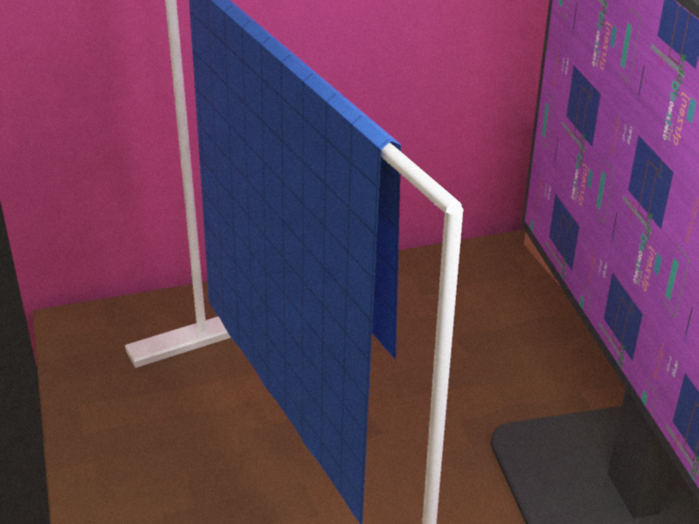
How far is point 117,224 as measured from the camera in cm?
114.5

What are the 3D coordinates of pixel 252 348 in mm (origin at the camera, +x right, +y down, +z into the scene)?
(-85, 77, 915)

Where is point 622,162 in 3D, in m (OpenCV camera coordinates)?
(0.216, -0.078, 0.821)

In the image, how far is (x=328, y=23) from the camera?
3.555 ft

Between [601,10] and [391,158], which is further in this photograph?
[601,10]

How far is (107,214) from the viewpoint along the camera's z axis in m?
1.13

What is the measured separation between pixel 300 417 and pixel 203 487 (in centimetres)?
15.5

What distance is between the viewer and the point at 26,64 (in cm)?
101.5

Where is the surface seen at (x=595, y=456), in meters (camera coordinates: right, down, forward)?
(0.228, 0.180, 0.964)

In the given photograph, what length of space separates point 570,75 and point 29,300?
646 mm

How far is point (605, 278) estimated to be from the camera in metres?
0.88

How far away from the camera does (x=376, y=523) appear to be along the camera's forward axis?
909 mm

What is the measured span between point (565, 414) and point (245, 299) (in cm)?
34.0

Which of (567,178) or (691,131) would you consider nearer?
(691,131)

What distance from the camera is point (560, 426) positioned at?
99.6cm

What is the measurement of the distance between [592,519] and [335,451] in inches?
10.24

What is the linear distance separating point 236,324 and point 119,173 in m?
0.27

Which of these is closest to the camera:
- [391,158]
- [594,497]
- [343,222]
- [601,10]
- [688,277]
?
[391,158]

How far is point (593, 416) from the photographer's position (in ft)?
3.31

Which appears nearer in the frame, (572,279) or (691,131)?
(691,131)

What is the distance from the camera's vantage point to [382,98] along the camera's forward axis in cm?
115.3

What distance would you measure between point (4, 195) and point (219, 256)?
0.29 m

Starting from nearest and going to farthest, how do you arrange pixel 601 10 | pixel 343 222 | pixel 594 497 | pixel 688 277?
pixel 343 222, pixel 688 277, pixel 601 10, pixel 594 497
